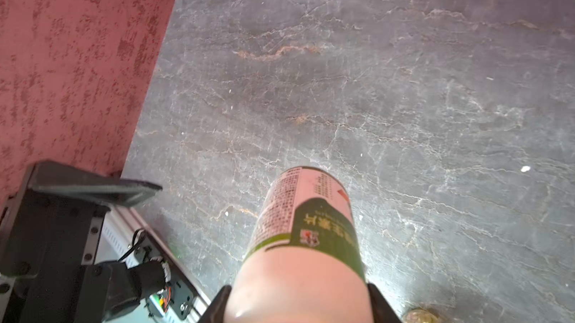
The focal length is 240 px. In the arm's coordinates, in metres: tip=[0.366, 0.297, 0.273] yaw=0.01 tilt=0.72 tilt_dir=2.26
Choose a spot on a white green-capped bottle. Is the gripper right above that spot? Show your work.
White green-capped bottle: at (307, 245)
Where the gripper would land: (290, 301)
Offset right in the image: about 0.012 m
Offset up in the image: about 0.024 m
Image right, in the arm's axes = (cos(yaw), sin(yaw)) = (cos(0.01), sin(0.01)) = (1.000, 0.010)
Image up, in the arm's axes = (-sin(yaw), cos(yaw)) = (-0.010, 1.000)
Move = offset right * image right + offset up * image up = 0.012 * (1.000, 0.010) + 0.024 * (-0.010, 1.000) = (0.012, 0.024) m
Goal = tip + move = (0.366, 0.297) + (0.012, 0.024) = (0.378, 0.321) m
Distance to move = sqrt(0.012^2 + 0.024^2) = 0.027 m
Lined up (within 0.02 m)? 0.027 >= 0.02, so no
